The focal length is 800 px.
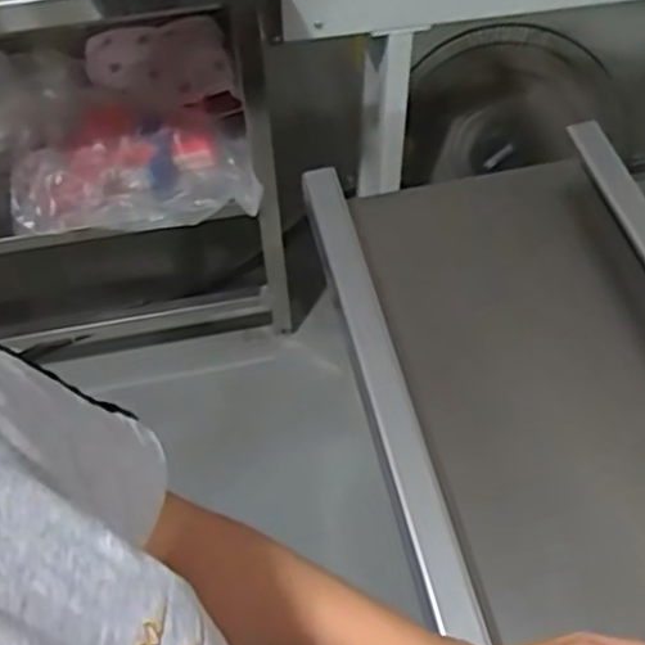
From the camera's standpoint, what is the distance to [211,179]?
1409 mm

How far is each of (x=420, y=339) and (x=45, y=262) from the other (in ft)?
3.795

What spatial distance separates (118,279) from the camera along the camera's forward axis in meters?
1.830

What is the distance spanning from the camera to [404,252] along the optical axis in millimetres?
869

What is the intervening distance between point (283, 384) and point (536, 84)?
804mm

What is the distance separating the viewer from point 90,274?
1.823m

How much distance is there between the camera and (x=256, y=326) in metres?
1.789

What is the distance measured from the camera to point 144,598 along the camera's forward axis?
27.4cm

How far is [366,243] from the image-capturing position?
2.836 ft

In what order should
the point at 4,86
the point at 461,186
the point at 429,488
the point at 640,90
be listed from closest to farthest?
the point at 461,186
the point at 429,488
the point at 4,86
the point at 640,90

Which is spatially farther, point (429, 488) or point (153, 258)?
point (153, 258)

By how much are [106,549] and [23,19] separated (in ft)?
3.154

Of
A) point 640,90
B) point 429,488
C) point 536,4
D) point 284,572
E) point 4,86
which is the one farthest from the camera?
point 640,90

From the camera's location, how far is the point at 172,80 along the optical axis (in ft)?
4.878

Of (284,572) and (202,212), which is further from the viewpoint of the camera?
(202,212)

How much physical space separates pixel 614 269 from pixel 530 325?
0.109 metres

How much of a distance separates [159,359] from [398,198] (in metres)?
1.021

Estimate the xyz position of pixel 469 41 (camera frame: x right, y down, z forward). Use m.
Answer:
(0.293, -0.559, 1.590)

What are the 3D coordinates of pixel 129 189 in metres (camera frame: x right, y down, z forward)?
(-0.333, -0.229, 1.371)

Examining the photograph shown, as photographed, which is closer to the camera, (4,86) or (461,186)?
(461,186)

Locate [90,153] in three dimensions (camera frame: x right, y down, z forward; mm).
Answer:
(-405, -295, 1388)

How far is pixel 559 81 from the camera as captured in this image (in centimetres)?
160.3

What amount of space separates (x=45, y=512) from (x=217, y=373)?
1.480 metres
